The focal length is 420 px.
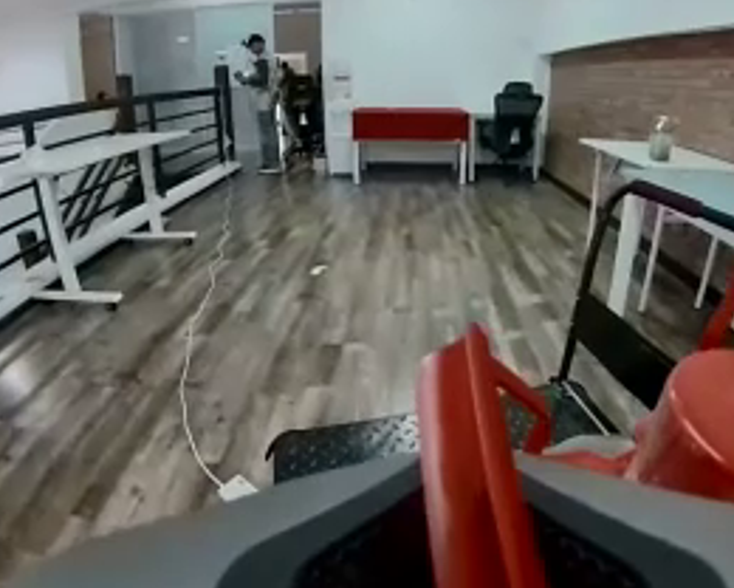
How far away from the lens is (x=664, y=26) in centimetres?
109.0

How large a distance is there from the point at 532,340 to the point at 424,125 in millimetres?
1868

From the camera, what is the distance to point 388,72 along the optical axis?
9.077ft

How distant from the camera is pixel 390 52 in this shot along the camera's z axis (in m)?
2.713

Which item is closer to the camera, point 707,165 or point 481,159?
point 707,165

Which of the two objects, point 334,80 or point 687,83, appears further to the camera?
point 334,80

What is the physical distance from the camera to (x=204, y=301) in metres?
1.385

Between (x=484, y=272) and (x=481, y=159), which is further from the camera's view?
(x=481, y=159)

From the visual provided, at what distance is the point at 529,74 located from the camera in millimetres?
2649

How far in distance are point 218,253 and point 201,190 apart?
1154 mm

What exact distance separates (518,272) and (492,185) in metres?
1.384

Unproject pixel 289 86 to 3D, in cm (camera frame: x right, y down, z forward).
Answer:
(-67.4, -165.6, 320.7)

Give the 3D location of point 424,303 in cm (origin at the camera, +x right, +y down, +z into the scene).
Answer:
(17.8, 3.2, 130.8)

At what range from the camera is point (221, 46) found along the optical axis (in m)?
3.480

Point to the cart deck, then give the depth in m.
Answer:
(348,445), 0.688 m

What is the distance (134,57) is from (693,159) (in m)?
4.698

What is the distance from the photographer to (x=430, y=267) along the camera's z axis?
1536 mm

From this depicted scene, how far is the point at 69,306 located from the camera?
1363mm
